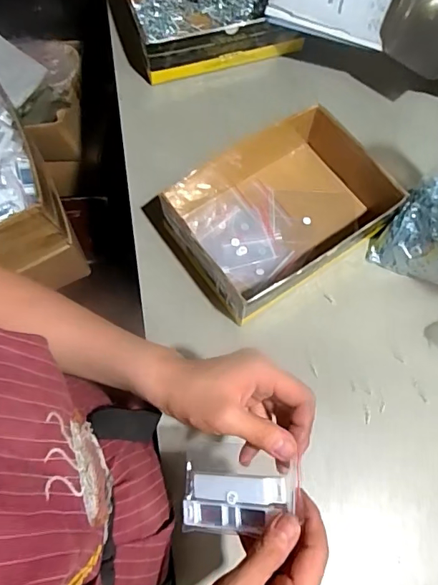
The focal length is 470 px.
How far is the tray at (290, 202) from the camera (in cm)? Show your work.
Opposite edges: (186, 271), (366, 150)
Real size ≈ 27.8 cm
Apparent size = √((366 - 186)² + (271 - 150)²) = 217 px
Distance = focal length × real size / apparent size = 470 × 27.8 / 217 = 60.2 cm
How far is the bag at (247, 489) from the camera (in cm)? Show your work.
Opposite edges: (185, 487), (299, 487)
Real size ≈ 9.5 cm
Apparent size = 299 - 185 = 114 px
Distance = focal length × real size / apparent size = 470 × 9.5 / 114 = 39.2 cm
